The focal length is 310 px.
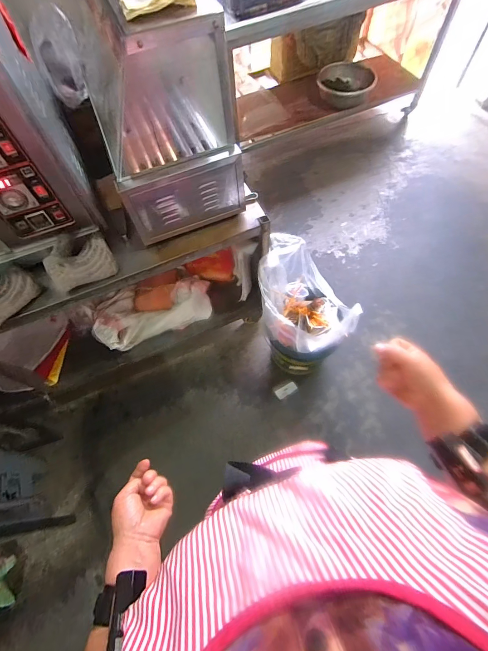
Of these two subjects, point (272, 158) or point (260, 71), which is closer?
point (272, 158)

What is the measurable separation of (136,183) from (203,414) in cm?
101.7

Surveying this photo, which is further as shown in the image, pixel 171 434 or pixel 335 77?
pixel 335 77

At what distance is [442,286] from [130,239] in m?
1.599

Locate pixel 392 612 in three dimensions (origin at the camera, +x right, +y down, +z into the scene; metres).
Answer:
(0.088, 0.171, 0.183)

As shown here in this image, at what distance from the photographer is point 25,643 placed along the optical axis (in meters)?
1.121

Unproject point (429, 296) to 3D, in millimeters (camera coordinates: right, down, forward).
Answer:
(1043, -162, 1730)

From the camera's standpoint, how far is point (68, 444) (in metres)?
1.324

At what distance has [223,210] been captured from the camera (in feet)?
3.102

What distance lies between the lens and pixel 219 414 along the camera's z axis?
1442 mm

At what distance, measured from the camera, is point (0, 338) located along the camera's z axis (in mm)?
1291

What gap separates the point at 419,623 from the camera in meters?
0.176

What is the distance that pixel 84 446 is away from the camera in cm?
133.7

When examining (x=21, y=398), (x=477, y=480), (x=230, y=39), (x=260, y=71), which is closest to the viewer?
(x=477, y=480)

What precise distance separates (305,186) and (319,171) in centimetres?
13.6

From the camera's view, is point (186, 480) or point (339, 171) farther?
point (339, 171)

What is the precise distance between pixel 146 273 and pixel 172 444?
81.7 centimetres

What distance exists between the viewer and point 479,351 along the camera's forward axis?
1.565m

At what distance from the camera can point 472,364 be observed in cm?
161.5

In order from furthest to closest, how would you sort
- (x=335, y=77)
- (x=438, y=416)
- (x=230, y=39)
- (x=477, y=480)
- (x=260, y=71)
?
1. (x=260, y=71)
2. (x=335, y=77)
3. (x=230, y=39)
4. (x=438, y=416)
5. (x=477, y=480)

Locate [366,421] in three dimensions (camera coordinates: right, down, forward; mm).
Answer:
(562, 441, 1410)

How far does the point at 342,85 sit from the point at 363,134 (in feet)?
1.099

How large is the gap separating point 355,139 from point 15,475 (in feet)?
8.693
